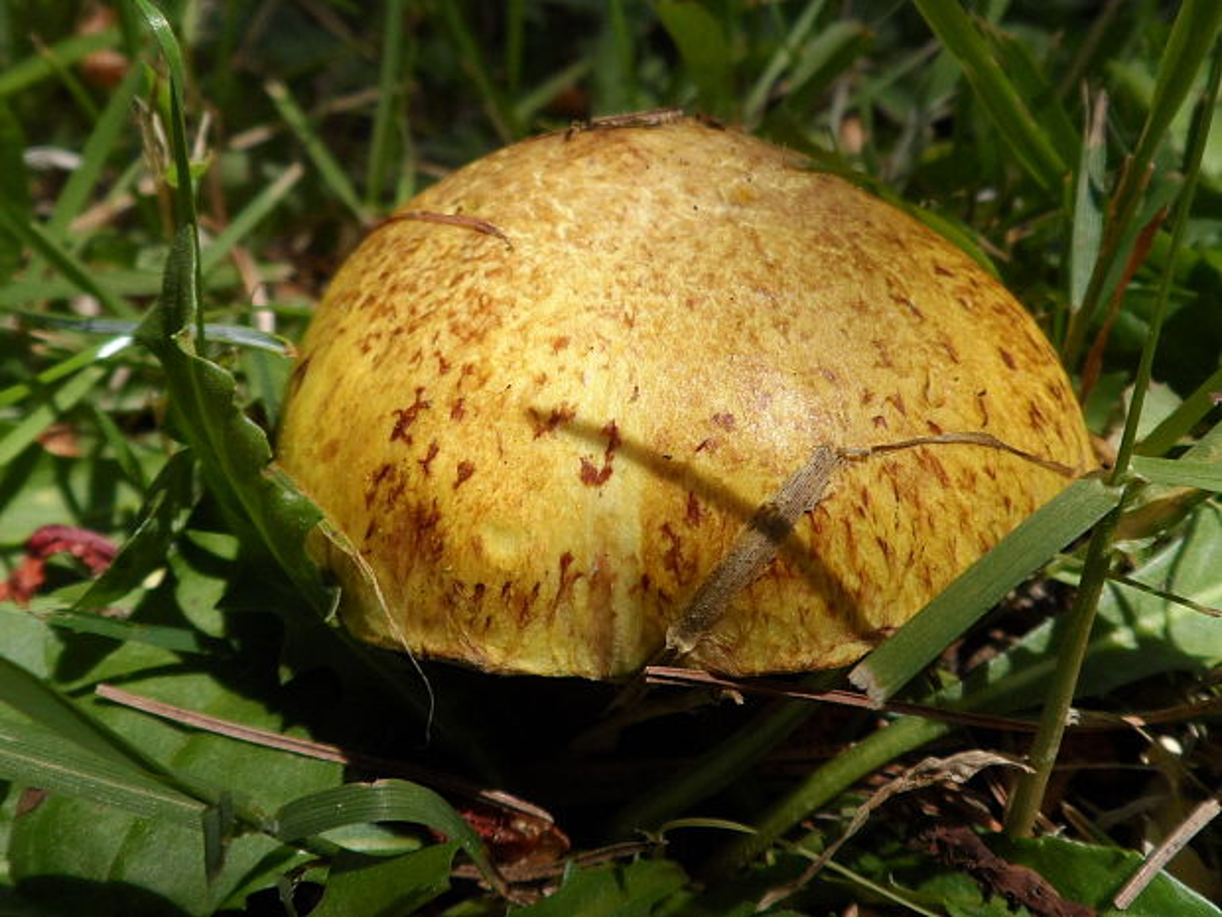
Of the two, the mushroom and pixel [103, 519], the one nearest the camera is the mushroom.
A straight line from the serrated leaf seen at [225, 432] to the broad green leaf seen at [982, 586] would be 0.077 metres long.
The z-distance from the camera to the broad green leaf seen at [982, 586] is 0.172 metres.
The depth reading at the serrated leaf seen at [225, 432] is 0.183 metres.
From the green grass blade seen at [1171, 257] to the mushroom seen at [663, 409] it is 0.051 metres.
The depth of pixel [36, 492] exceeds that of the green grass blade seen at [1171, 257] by 0.064 metres.
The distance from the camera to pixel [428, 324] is 0.186 metres.
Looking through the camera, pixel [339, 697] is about 0.211 metres away.
